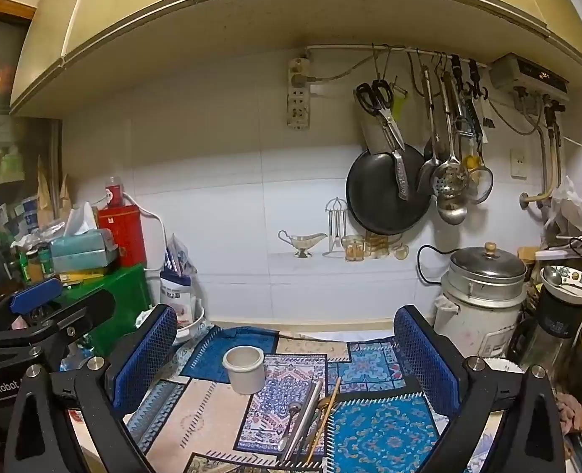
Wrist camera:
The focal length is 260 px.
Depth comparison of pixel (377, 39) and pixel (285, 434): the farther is pixel (377, 39).
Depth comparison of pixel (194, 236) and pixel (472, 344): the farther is pixel (194, 236).
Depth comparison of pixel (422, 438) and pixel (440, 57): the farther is pixel (440, 57).
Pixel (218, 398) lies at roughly 507 mm from the camera.
